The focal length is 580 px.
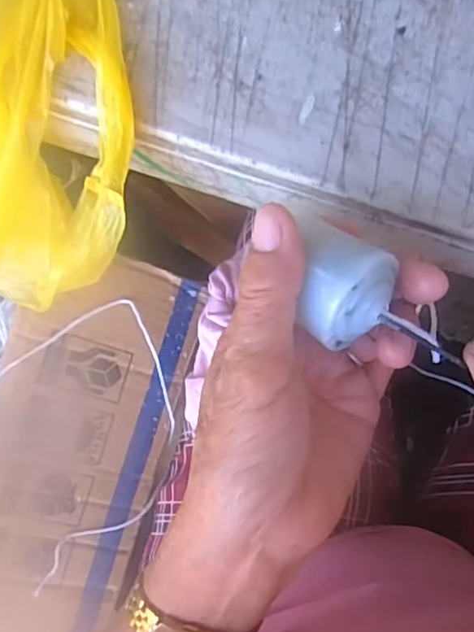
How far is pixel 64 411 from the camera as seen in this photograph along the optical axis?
408 mm

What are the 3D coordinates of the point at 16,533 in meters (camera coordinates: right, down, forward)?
(-0.149, 0.150, 0.396)

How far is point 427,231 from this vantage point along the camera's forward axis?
0.249m

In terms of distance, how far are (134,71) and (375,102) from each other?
98 millimetres

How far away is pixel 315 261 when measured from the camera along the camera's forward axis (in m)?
0.197

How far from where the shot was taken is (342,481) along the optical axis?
0.700 ft

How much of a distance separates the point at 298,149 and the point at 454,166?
0.064 m

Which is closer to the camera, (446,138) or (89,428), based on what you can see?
(446,138)

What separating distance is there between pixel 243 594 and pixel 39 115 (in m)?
0.203

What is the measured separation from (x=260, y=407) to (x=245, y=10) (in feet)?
0.550

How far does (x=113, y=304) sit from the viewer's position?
1.373 ft

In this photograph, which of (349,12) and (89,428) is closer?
(349,12)

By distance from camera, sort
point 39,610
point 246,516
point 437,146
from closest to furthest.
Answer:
point 246,516 → point 437,146 → point 39,610

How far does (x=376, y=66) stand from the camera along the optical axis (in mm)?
248

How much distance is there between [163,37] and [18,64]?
57 millimetres

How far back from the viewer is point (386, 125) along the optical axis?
0.246 metres

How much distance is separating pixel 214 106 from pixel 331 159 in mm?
52

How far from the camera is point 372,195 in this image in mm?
245

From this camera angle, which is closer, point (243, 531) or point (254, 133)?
point (243, 531)

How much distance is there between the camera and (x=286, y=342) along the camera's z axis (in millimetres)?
189

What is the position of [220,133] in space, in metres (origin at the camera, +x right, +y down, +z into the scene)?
(-0.005, -0.072, 0.252)

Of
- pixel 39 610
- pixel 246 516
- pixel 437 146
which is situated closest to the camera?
pixel 246 516

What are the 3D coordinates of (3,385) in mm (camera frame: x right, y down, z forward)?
(-152, 49, 399)
